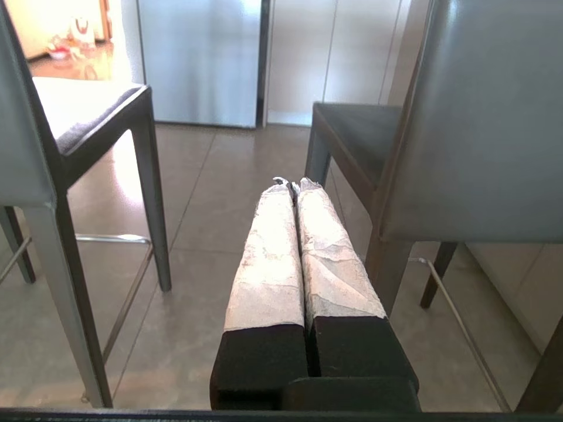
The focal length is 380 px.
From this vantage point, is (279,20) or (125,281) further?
(279,20)

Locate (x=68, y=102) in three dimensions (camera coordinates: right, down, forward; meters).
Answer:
(-0.356, -0.182, 0.613)

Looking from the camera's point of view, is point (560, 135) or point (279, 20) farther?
point (279, 20)

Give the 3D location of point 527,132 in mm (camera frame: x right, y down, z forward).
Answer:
(240, -76, 383)

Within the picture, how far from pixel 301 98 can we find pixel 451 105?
188.4cm

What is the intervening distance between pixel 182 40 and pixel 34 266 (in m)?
1.373

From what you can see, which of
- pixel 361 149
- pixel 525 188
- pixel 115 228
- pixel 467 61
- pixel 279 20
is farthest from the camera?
pixel 279 20

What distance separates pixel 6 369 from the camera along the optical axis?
0.786 meters

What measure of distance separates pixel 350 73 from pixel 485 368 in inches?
66.02

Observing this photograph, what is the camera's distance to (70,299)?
19.39 inches

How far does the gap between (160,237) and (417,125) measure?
712 mm

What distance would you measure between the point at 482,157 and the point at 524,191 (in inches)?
2.82

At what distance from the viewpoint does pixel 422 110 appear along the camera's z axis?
1.199 ft

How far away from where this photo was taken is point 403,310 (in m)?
1.072

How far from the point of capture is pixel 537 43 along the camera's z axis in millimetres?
341

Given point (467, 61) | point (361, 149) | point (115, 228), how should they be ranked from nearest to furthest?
point (467, 61) < point (361, 149) < point (115, 228)

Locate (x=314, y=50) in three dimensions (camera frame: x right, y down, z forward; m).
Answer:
(0.173, -0.845, 2.012)

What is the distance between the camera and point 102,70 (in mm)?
3061

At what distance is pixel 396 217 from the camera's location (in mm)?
420

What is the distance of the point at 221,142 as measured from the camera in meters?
2.003

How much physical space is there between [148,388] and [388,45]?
1.913 m

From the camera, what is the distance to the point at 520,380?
0.914m

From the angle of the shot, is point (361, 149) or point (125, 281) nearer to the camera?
point (361, 149)
